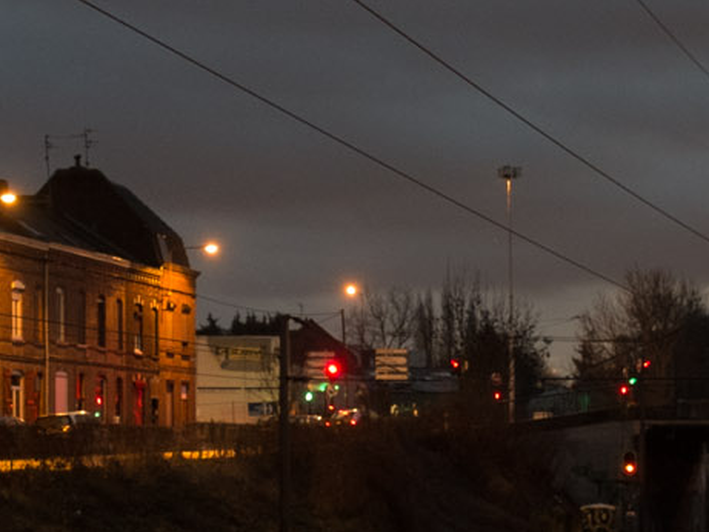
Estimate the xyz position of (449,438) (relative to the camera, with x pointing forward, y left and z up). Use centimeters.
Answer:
(6520, -295, -531)

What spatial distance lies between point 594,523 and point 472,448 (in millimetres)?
5333

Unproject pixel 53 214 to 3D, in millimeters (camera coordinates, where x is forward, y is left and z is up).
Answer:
(76965, 10926, 1884)

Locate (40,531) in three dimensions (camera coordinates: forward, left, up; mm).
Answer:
(38776, 5693, -4813)

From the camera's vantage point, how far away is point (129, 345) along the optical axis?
7381 centimetres

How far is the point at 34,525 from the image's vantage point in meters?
39.1

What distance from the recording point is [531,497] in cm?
6678

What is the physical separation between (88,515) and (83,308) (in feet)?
91.2

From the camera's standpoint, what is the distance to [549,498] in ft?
222

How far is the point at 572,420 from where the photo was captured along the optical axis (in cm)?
7310

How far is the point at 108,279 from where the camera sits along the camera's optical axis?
236 ft

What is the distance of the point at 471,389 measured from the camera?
75650 millimetres

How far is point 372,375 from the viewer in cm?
7816

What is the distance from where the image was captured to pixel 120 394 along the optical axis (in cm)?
7225

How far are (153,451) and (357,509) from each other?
5.84 metres
